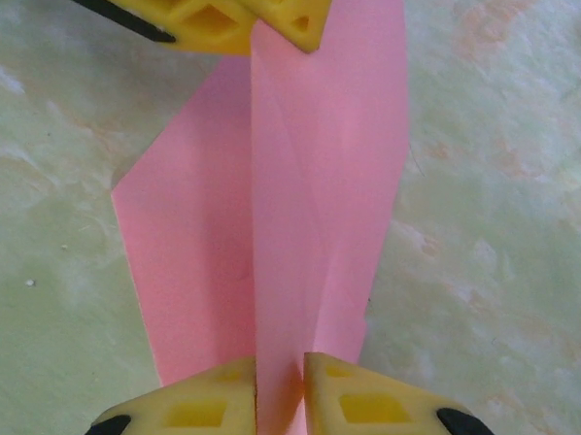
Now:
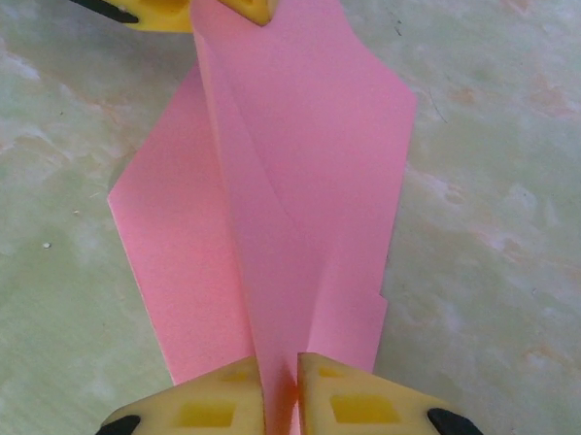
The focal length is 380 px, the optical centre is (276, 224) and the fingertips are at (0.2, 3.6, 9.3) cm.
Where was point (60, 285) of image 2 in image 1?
[45, 329]
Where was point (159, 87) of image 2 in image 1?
[154, 115]
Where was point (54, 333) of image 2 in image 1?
[38, 383]
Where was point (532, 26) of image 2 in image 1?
[493, 90]
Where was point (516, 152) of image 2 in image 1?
[480, 208]
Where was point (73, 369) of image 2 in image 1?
[59, 423]
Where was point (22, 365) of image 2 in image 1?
[0, 420]
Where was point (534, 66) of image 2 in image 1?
[495, 128]
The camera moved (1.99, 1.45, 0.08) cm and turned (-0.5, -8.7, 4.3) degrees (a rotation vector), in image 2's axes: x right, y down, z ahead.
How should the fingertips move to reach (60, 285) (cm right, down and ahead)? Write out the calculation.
Same point in image 1: (45, 329)
Lens distortion: small
Corrected for the turn = (45, 329) rotated by (0.5, 8.7, -4.3) degrees = (126, 332)
Disparity in x = 126 − 60 = 66 px
Pixels from centre = 126 − 276 = -150 px
Depth = (focal length × move right − pixels from centre × move ahead) / disparity = (380 × 1.99 − (-150) × 0.08) / 66 = (756.2 − (-12)) / 66 = 768.2 / 66 = 11.6 cm
Right of the camera = (x − centre x) × depth / focal length = (60 − 276) × 11.6 / 380 = -6.6 cm
Down from the camera = (y − centre y) × depth / focal length = (285 − 224) × 11.6 / 380 = 1.9 cm
Offset = (right, down, depth) − fingertips = (-6.6, 1.9, 11.6) − (0.2, 3.6, 9.3) = (-6.8, -1.7, 2.3) cm
Is that point where the fingertips would close? no
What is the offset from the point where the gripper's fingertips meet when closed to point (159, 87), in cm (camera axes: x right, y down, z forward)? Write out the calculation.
Same point in image 1: (154, 115)
Lens distortion: small
Corrected for the turn = (154, 115) rotated by (0.5, 8.7, -4.3) degrees = (207, 123)
Disparity in x = 207 − 159 = 48 px
Pixels from centre = 207 − 276 = -69 px
Depth = (focal length × move right − pixels from centre × move ahead) / disparity = (380 × 1.99 − (-69) × 0.08) / 48 = (756.2 − (-5.52)) / 48 = 761.72 / 48 = 15.9 cm
Right of the camera = (x − centre x) × depth / focal length = (159 − 276) × 15.9 / 380 = -4.9 cm
Down from the camera = (y − centre y) × depth / focal length = (87 − 224) × 15.9 / 380 = -5.7 cm
Offset = (right, down, depth) − fingertips = (-4.9, -5.7, 15.9) − (0.2, 3.6, 9.3) = (-5.1, -9.3, 6.6) cm
Is that point where the fingertips would close? no
